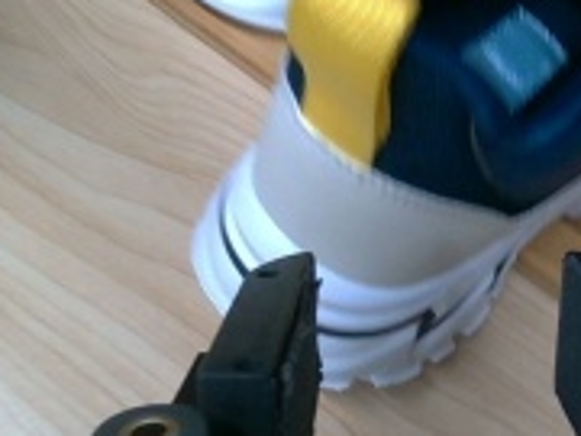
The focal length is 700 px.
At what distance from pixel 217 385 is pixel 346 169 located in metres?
0.084

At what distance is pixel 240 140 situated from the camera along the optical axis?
10.11 inches

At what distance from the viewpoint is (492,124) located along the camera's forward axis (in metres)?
0.127

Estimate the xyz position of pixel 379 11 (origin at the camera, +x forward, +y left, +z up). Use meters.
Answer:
(0.127, -0.016, 0.037)

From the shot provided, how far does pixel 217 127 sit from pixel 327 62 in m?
0.128

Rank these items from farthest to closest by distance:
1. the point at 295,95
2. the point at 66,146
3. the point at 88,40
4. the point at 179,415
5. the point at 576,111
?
the point at 88,40 → the point at 66,146 → the point at 295,95 → the point at 576,111 → the point at 179,415

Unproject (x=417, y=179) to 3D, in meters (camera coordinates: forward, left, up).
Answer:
(0.142, -0.026, 0.008)

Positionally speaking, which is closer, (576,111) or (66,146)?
(576,111)

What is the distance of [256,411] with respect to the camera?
0.234ft

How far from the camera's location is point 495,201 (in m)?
0.142

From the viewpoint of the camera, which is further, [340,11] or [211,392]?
[340,11]

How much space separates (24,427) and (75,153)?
0.095 metres

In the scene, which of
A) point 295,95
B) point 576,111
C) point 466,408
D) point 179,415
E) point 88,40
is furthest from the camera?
point 88,40

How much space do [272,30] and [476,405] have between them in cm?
15.2

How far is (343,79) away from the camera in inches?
5.33

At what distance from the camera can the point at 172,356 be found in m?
0.215

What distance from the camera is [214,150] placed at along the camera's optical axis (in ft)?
0.835

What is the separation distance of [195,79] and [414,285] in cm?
14.0

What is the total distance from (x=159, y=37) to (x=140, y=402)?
14.4 centimetres

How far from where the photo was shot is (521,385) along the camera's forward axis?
20.5cm

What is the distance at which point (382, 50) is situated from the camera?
12.7 cm

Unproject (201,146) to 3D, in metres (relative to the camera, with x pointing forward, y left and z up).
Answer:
(0.256, 0.030, 0.025)

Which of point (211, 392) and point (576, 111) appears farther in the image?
point (576, 111)
